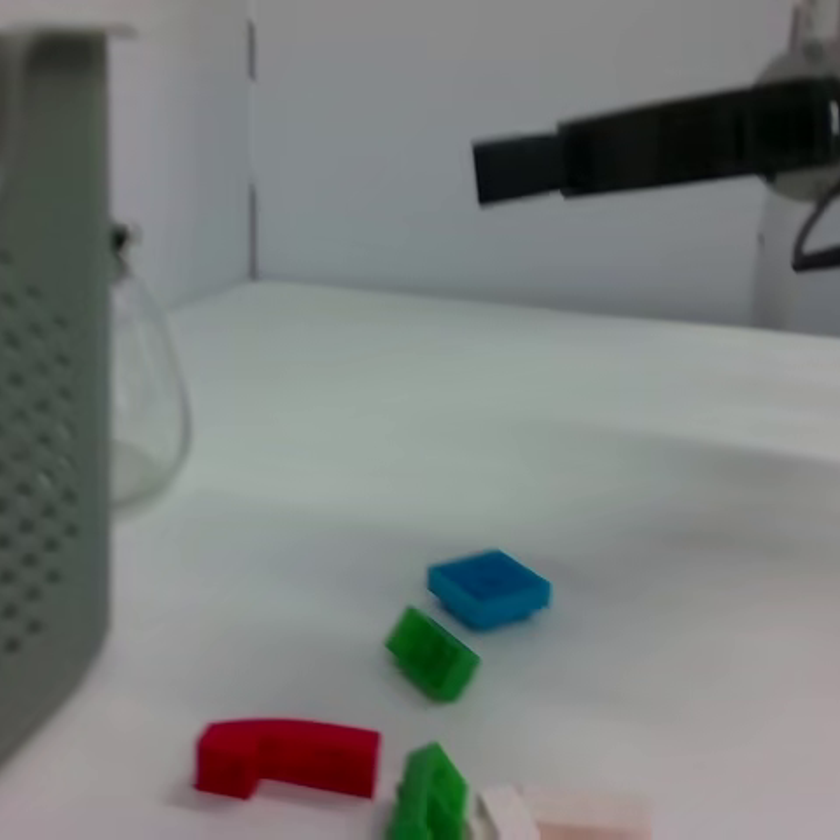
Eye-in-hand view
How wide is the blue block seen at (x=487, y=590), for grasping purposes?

Looks like 3.6 centimeters.

